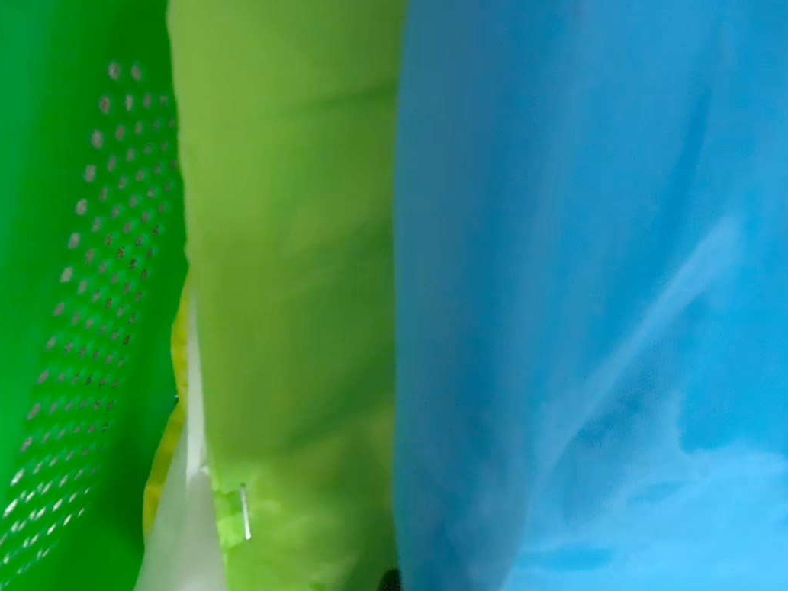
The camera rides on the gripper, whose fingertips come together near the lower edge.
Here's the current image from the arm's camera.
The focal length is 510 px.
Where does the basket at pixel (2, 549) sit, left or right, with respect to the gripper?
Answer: Left.
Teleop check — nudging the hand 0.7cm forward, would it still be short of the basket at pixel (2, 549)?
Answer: Yes.
